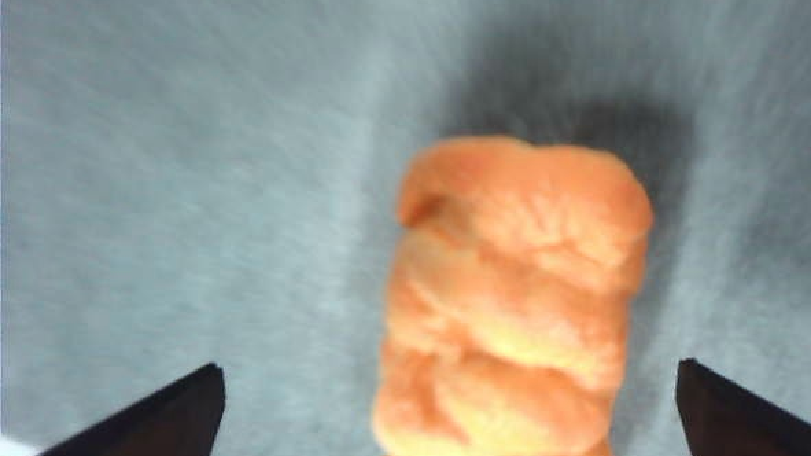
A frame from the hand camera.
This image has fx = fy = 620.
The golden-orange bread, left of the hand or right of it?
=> right
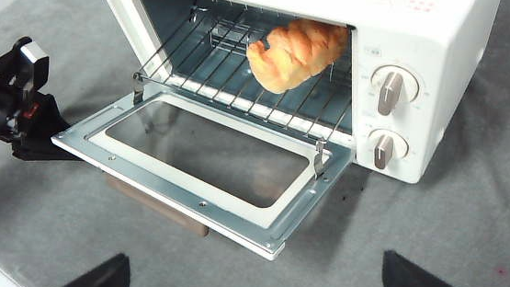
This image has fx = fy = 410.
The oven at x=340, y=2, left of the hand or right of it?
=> right
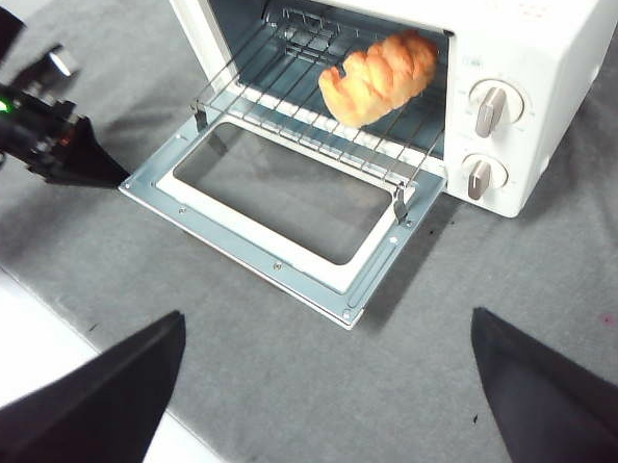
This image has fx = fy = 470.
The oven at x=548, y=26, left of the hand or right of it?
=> right
